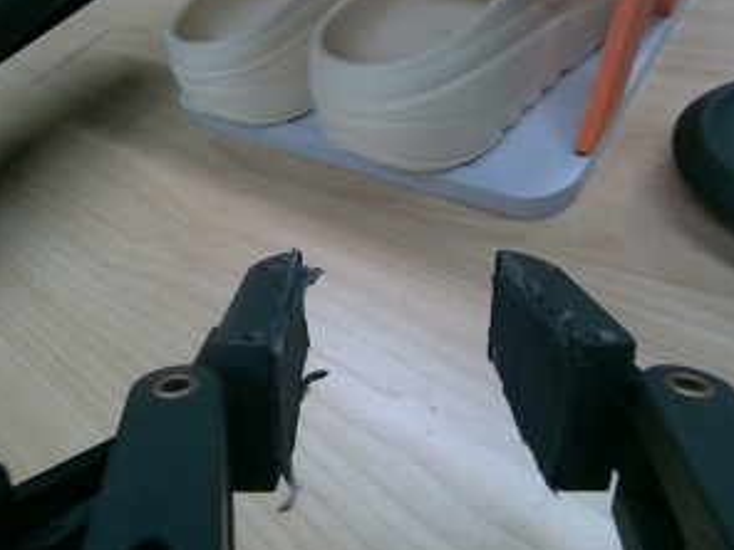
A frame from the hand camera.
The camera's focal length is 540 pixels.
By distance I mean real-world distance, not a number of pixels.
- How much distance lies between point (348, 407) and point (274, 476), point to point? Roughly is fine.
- ~116mm
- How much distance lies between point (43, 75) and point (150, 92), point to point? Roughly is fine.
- ~128mm
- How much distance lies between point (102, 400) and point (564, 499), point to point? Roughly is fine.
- ~176mm
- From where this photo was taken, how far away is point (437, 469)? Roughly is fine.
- ~172mm
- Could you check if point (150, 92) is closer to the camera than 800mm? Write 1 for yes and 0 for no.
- 1
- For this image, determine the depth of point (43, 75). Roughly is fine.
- ~417mm
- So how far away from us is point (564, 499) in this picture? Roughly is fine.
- ~159mm
